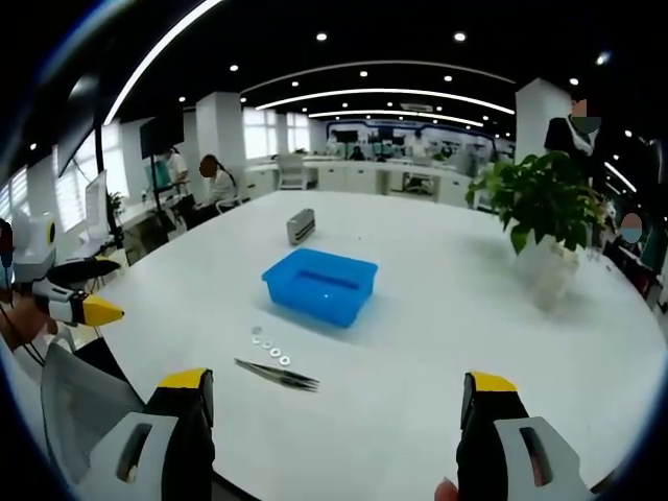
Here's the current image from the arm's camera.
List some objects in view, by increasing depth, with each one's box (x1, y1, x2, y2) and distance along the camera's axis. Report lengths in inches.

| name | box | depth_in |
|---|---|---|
| metal tweezers | [235, 358, 319, 391] | 9.7 |
| blue plastic tray | [262, 248, 378, 328] | 15.9 |
| gray chair | [277, 154, 312, 190] | 112.6 |
| black monitor | [378, 127, 393, 141] | 189.8 |
| black monitor | [335, 130, 358, 143] | 197.5 |

